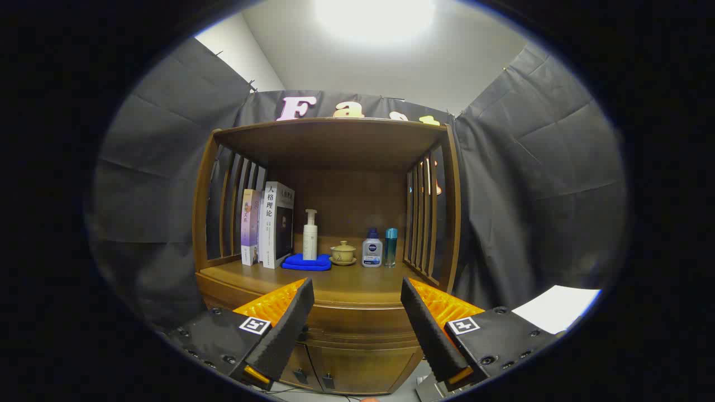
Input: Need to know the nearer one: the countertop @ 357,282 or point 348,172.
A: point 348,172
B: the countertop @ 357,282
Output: B
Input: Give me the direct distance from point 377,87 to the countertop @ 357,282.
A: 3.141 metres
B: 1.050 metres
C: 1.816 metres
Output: A
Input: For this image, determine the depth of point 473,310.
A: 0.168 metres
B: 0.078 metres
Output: B
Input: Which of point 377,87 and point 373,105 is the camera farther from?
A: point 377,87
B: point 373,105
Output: A
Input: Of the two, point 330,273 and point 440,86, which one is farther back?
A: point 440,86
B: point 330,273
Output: A
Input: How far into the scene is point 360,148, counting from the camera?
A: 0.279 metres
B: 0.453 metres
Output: B
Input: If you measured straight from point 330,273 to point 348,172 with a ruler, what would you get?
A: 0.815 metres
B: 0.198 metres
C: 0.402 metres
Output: C
